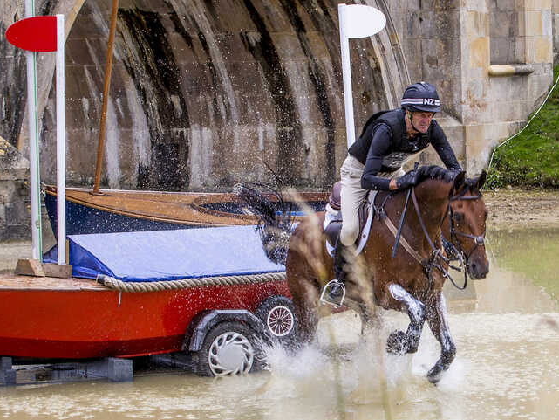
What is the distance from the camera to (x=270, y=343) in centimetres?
1484

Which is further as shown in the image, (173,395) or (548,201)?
(548,201)

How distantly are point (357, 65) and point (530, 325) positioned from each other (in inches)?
698

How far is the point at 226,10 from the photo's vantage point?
36.7 metres

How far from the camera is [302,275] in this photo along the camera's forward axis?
14679mm

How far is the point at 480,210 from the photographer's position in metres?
12.2

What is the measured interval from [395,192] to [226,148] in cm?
2795

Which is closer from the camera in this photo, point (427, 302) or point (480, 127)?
point (427, 302)

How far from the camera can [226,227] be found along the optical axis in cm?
1683

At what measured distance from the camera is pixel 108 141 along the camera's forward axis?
42443 millimetres

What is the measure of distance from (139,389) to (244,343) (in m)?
0.89

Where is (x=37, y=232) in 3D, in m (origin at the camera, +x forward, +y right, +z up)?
(16.67, -1.94, -0.18)

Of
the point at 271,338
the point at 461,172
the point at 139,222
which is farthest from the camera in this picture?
the point at 139,222

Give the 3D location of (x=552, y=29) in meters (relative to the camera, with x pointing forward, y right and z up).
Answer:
(45.46, 5.96, 3.94)

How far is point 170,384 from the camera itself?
14.4 m

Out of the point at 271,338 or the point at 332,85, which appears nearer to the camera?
the point at 271,338

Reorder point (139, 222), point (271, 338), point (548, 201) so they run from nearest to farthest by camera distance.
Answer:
point (271, 338) → point (139, 222) → point (548, 201)

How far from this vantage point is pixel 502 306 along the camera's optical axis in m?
19.6

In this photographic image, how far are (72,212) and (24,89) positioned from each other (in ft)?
5.13

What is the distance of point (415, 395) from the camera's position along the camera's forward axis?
43.3 ft

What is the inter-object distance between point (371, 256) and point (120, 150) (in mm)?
29319

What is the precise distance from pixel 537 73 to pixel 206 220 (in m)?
21.6

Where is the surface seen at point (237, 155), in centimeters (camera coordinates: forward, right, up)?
(4091, -82, 106)
